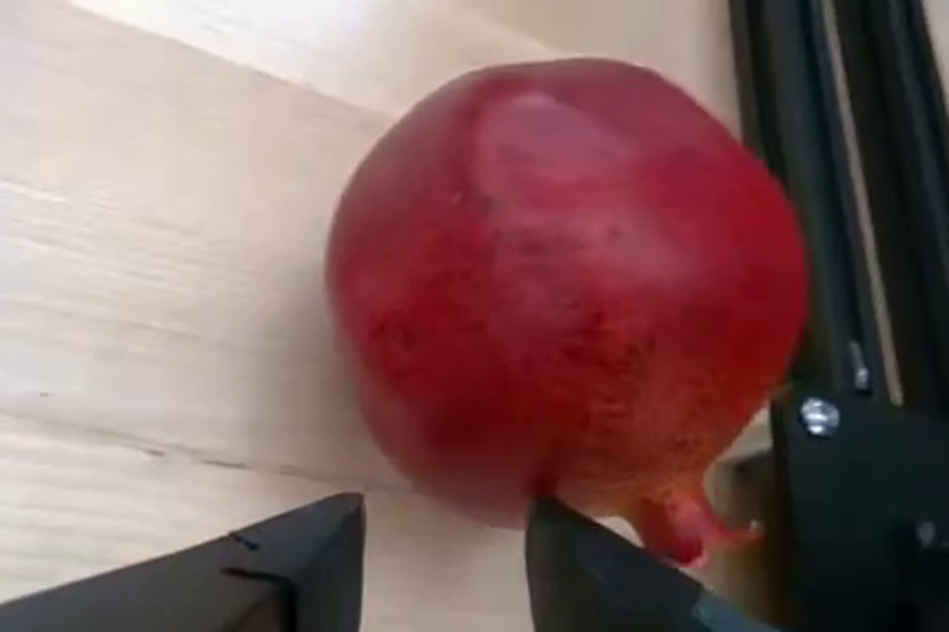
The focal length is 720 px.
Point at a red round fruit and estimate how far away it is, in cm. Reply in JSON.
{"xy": [568, 280], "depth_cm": 9.0}
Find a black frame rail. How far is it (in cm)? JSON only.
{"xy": [879, 200], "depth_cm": 24.5}
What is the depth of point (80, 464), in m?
0.13
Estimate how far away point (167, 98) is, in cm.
15.7
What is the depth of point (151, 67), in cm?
15.8
